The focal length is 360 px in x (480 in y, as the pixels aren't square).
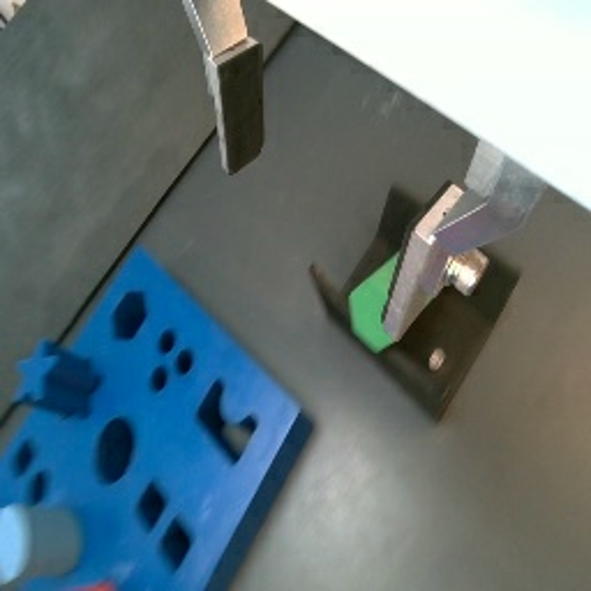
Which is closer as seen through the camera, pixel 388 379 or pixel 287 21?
pixel 388 379

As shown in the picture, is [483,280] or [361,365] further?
[361,365]

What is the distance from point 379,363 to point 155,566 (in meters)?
0.21

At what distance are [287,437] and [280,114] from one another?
1.016 ft

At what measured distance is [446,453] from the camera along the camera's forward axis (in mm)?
283

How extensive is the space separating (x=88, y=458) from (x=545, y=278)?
16.29 inches

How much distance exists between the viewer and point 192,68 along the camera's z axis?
1.486 ft

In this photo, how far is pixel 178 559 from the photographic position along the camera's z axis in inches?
11.14

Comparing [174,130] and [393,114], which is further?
[174,130]

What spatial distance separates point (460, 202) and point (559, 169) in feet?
0.12

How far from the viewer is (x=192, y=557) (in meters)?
0.27

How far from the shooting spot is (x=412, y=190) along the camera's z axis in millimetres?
365

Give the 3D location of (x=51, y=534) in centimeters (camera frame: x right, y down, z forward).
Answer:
(-18.3, 13.7, 27.6)

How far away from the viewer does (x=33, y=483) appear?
0.33m

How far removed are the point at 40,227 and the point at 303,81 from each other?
1.129ft

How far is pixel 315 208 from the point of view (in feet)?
1.29

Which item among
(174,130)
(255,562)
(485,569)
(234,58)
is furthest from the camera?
(174,130)

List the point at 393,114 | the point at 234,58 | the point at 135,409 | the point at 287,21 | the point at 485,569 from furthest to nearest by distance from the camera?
the point at 287,21 → the point at 393,114 → the point at 135,409 → the point at 485,569 → the point at 234,58

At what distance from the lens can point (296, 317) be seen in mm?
359

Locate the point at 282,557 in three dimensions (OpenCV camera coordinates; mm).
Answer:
(-5, 160, 295)

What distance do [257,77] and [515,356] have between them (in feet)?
0.88

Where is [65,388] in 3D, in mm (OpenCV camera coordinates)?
(-199, 61, 319)

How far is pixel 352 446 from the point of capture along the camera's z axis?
30.6 centimetres
